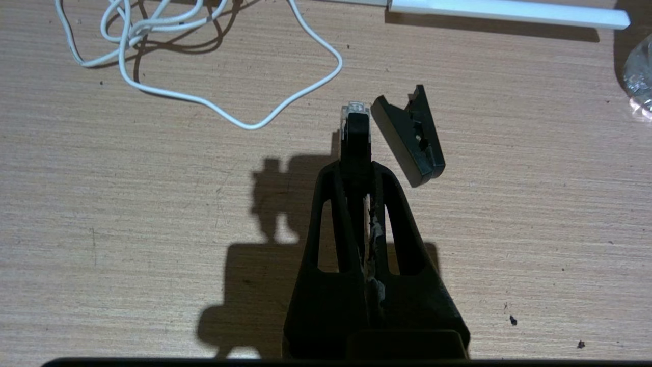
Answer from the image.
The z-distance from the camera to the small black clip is 18.2 cm.
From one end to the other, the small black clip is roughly 4.5 cm.
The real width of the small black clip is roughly 2.8 cm.
